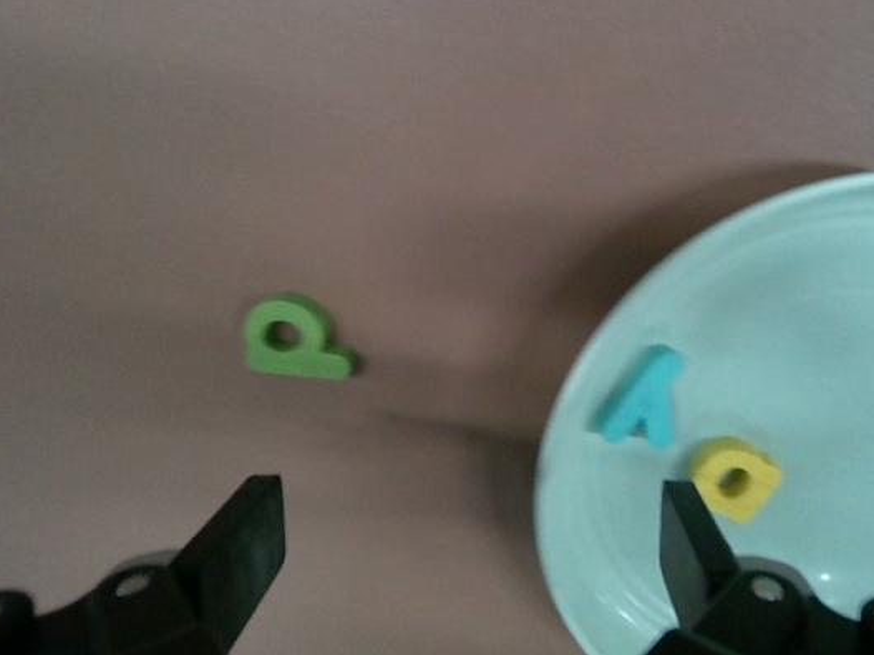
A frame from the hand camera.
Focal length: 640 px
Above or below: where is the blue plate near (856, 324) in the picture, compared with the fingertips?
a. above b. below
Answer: a
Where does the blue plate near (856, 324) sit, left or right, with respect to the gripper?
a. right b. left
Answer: a
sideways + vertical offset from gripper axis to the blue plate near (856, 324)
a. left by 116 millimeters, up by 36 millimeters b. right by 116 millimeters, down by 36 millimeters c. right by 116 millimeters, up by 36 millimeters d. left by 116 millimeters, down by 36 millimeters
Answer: c
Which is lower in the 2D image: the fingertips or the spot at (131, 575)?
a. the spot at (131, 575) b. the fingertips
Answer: a
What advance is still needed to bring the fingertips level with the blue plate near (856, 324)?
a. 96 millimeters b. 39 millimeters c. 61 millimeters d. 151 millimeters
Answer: b
